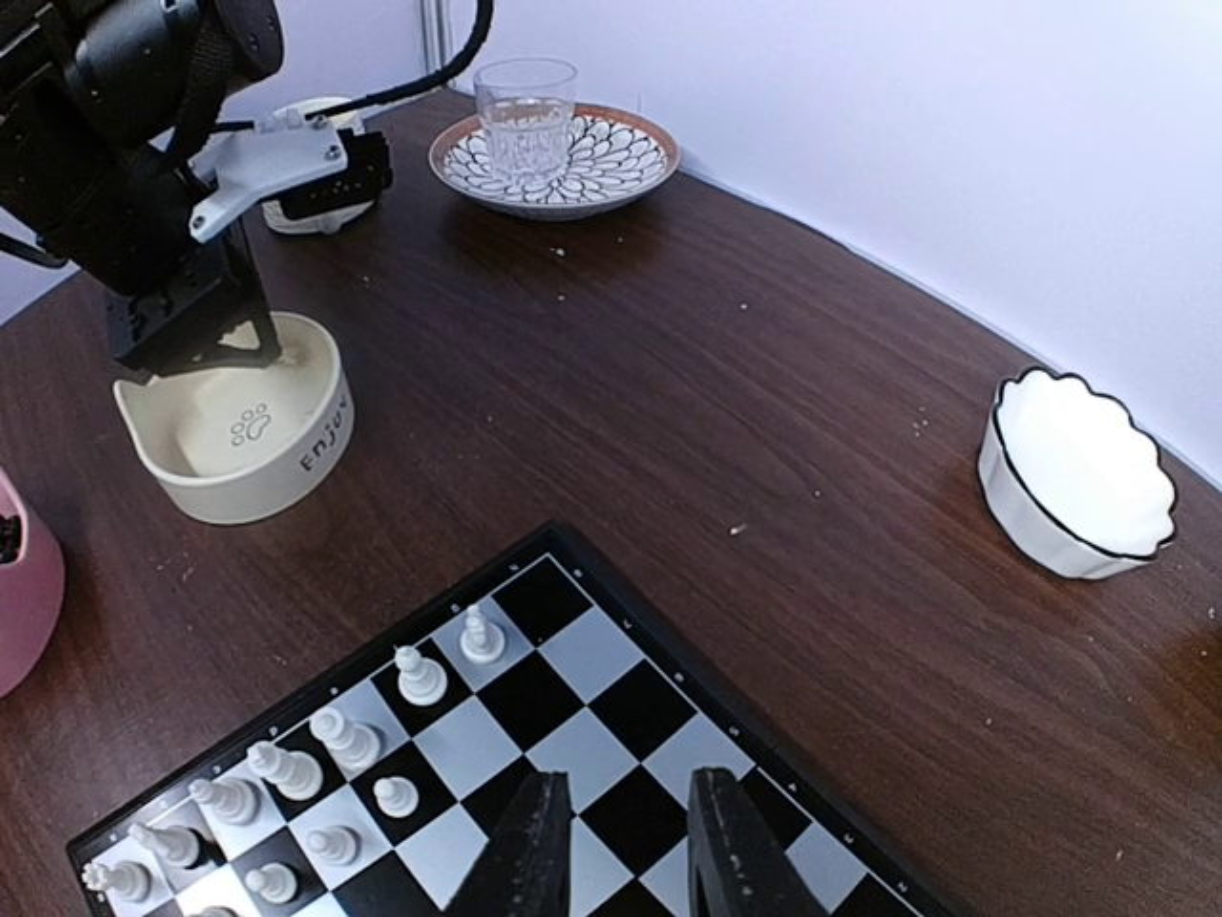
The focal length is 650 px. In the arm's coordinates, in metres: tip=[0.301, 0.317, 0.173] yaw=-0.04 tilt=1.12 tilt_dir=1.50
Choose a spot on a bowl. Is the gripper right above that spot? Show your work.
Bowl: pixel (1079, 491)
Spot straight below the gripper: (610, 866)
Error right in the image ~ 0.293 m
Error up in the image ~ 0.178 m
Image right, in the arm's axes = (cos(yaw), sin(yaw)) = (cos(-0.04), sin(-0.04)) = (0.999, -0.040)
Image up, in the arm's axes = (-sin(yaw), cos(yaw)) = (0.040, 0.999)
Move = error right * image right + error up * image up = 0.293 * (0.999, -0.040) + 0.178 * (0.040, 0.999) = (0.300, 0.166) m
Goal = tip + move = (0.301, 0.317) + (0.300, 0.166) = (0.601, 0.483) m
Distance to move = sqrt(0.300**2 + 0.166**2) = 0.343 m
Lined up (within 0.02 m)? 0.343 >= 0.02, so no
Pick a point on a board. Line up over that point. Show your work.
Board: pixel (596, 696)
Spot straight below the gripper: (610, 866)
Error right in the image ~ -0.006 m
Error up in the image ~ 0.068 m
Image right, in the arm's axes = (cos(yaw), sin(yaw)) = (cos(-0.04), sin(-0.04)) = (0.999, -0.040)
Image up, in the arm's axes = (-sin(yaw), cos(yaw)) = (0.040, 0.999)
Move = error right * image right + error up * image up = -0.006 * (0.999, -0.040) + 0.068 * (0.040, 0.999) = (-0.003, 0.068) m
Goal = tip + move = (0.301, 0.317) + (-0.003, 0.068) = (0.298, 0.385) m
Distance to move = sqrt((-0.003)**2 + 0.068**2) = 0.068 m
Lined up before the move (within 0.02 m)? 0.068 >= 0.02, so no
